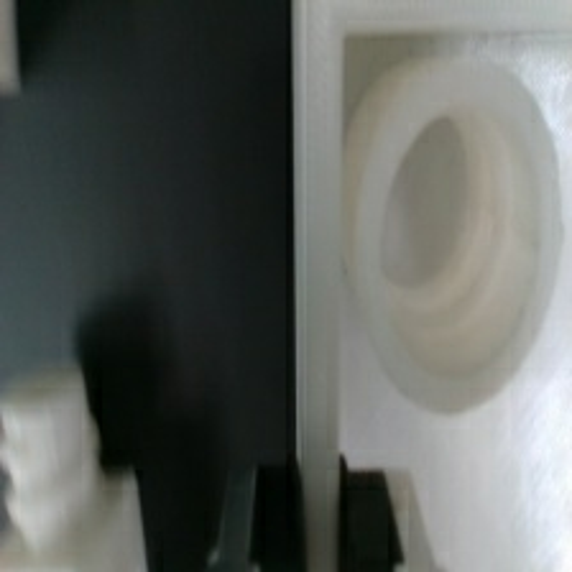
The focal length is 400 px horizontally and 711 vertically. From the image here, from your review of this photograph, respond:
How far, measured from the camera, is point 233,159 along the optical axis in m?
0.114

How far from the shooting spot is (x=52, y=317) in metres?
0.127

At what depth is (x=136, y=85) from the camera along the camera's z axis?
11.4cm

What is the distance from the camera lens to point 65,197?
0.395ft

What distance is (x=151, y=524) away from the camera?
0.135 meters

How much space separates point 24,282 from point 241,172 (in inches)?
2.82

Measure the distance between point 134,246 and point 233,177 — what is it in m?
0.033

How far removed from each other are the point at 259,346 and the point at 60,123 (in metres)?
0.068

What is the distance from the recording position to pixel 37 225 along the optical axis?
4.81 inches

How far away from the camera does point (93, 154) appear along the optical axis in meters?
0.118

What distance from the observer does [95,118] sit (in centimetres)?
11.6

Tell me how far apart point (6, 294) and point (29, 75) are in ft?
0.131

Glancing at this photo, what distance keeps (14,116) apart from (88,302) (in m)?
0.036

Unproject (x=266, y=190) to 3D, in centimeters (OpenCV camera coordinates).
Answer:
(-0.7, -1.5, 11.5)

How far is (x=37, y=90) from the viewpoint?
11.6 cm

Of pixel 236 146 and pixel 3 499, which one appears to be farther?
pixel 3 499

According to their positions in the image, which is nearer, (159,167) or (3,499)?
(159,167)

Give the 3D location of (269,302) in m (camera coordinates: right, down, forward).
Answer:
(-0.006, 0.004, 0.120)

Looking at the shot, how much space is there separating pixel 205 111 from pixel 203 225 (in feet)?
0.061

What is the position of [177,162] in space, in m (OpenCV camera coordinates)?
(-0.032, -0.019, 0.116)
